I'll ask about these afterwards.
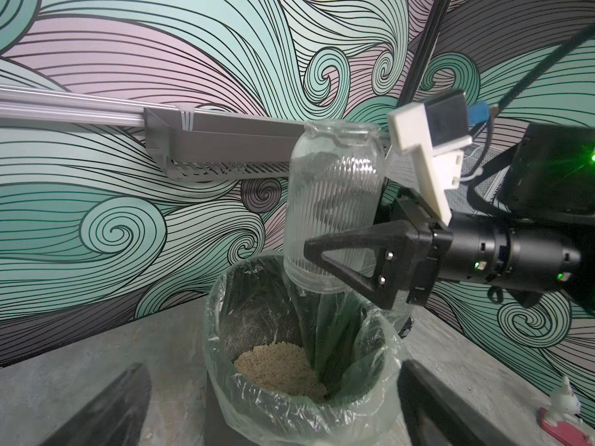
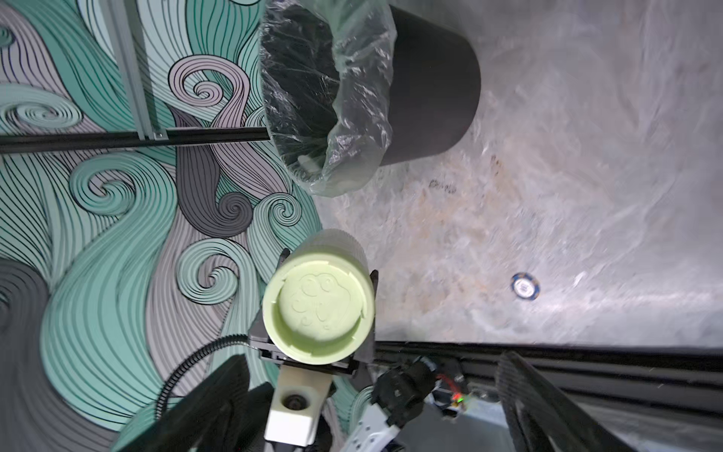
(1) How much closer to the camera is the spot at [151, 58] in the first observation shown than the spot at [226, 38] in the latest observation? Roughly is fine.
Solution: 211 mm
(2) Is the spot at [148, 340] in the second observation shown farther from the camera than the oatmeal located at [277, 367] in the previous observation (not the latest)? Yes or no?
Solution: Yes
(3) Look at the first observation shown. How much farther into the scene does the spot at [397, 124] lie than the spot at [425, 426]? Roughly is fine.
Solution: Approximately 116 mm
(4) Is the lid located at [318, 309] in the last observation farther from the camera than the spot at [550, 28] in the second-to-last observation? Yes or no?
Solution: No
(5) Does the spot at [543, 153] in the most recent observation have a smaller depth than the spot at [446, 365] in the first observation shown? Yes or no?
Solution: Yes
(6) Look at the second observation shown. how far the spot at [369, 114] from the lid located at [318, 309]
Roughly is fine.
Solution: Approximately 157 mm
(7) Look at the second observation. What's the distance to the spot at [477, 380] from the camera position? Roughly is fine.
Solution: Approximately 479 mm
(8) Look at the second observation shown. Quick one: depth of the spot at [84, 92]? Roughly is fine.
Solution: Approximately 539 mm
